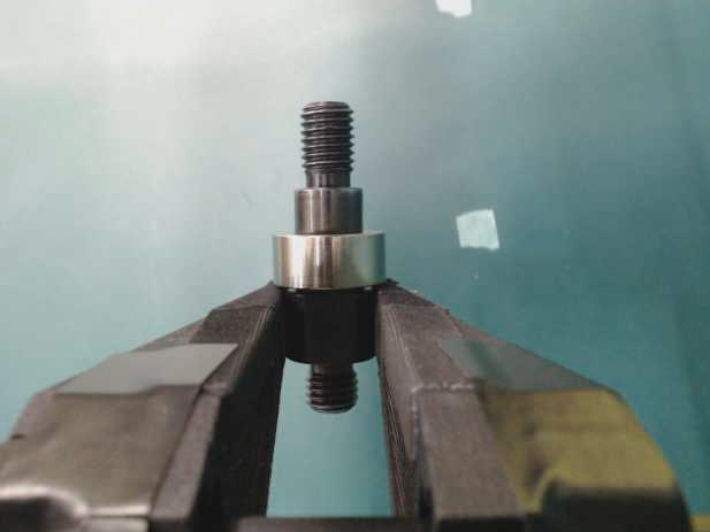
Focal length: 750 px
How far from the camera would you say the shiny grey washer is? 5.9 in.
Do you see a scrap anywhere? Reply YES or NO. YES.
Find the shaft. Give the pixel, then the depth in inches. column 328, row 163, 6.1 in
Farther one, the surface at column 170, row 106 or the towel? I can't tell, because I don't see any towel.
